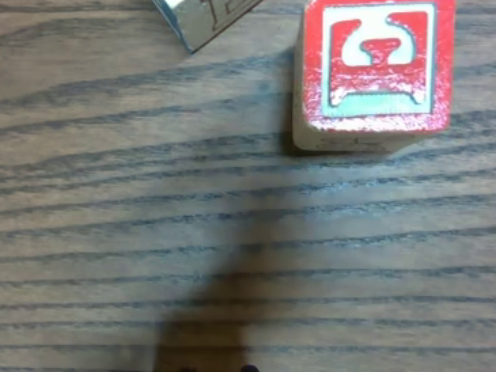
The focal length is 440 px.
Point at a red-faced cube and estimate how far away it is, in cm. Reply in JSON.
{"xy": [374, 52], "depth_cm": 9.0}
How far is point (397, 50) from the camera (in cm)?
9.0
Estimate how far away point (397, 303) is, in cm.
12.2
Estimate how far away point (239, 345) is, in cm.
12.8
